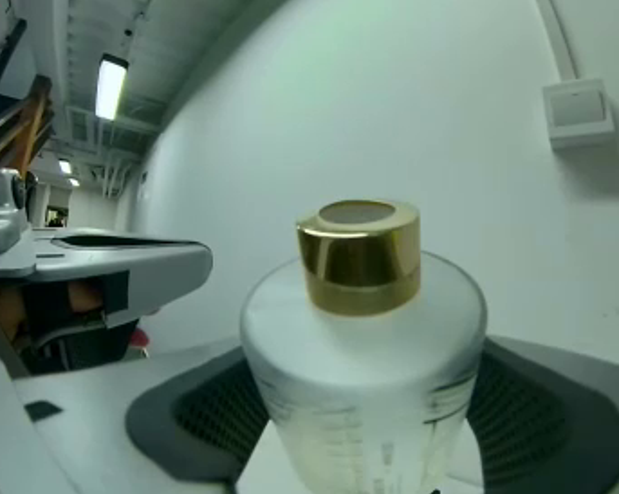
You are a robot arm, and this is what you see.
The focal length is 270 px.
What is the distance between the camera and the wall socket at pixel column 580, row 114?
I'd say 21.0 centimeters.

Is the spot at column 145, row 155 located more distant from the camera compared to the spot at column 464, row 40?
yes

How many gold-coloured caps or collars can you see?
There is one.

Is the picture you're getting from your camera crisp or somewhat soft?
It is somewhat soft, with fine details blurred.

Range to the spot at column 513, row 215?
The camera is 32.3 centimeters from the spot at column 513, row 215.

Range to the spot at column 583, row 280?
Around 25.0 centimeters.

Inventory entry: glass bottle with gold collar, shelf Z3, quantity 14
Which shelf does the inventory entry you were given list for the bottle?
Shelf Z3

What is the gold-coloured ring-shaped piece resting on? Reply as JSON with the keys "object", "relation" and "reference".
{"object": "gold-coloured ring-shaped piece", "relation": "on", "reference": "clear bottle"}

